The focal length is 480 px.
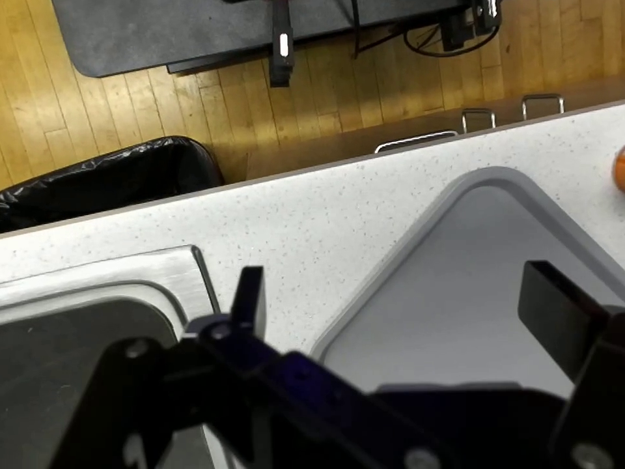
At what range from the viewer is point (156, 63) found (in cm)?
44.7

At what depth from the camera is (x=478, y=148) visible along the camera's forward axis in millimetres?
462

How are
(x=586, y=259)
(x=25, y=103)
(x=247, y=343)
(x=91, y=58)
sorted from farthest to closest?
(x=25, y=103) → (x=586, y=259) → (x=91, y=58) → (x=247, y=343)

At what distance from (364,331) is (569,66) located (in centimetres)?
121.1

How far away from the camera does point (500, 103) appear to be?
1.199m

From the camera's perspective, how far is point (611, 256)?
1.610ft

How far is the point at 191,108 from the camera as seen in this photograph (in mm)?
1258

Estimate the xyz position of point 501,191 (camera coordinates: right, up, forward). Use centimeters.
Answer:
(18.6, 4.2, 47.2)

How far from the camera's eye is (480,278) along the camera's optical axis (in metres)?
0.492

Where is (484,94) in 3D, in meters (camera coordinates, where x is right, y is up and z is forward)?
(0.478, 0.388, 1.324)

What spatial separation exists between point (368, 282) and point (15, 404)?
1.592 feet

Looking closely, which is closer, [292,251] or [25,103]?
[292,251]

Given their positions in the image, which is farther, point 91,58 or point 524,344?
point 524,344

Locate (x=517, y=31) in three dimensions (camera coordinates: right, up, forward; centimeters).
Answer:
(55.7, 55.1, 129.5)

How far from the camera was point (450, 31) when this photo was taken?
52.7 cm

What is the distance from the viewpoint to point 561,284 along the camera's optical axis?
0.466 ft

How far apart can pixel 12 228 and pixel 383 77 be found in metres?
0.951

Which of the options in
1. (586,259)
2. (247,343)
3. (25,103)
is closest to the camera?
(247,343)

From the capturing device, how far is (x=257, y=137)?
1.296 meters

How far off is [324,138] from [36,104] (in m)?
0.750

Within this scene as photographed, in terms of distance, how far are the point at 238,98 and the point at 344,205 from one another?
2.959 ft

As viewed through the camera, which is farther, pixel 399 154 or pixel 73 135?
pixel 73 135
